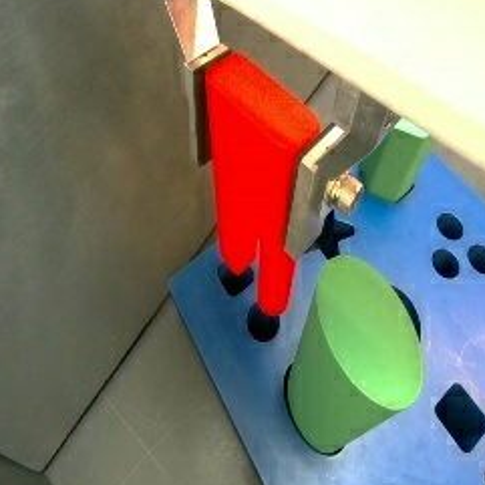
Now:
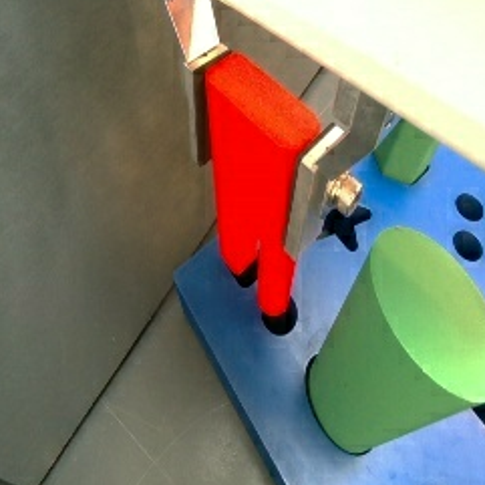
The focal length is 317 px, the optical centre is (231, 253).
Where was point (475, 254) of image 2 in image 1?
[452, 272]
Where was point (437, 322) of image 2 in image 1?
[370, 344]
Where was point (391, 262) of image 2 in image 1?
[336, 290]
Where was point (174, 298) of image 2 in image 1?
[171, 303]
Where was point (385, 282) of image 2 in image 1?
[329, 307]
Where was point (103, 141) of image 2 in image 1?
[107, 158]
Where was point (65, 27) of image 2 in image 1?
[74, 55]
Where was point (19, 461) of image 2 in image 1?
[28, 445]
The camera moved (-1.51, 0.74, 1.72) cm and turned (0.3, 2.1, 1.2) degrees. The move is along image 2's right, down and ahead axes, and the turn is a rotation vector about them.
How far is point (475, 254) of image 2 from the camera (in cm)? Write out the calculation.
Same point in image 1: (452, 272)
Lens distortion: small
Corrected for the turn = (452, 272) rotated by (-0.3, -2.1, -1.2) degrees = (436, 269)
Shift in x = 436 - 475 = -39 px
Pixels from centre = 436 - 231 = 205 px
Depth = (focal length × move right - pixels from centre × move ahead) / shift = (317 × (-1.51) - 205 × 1.72) / (-39) = (-478.67 - 352.6) / (-39) = -831.27 / (-39) = 21.3 cm
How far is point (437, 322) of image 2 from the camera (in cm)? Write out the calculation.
Same point in image 1: (370, 344)
Lens distortion: small, but non-square pixels can throw off triangulation
Depth by eye ≈ 8.7 cm
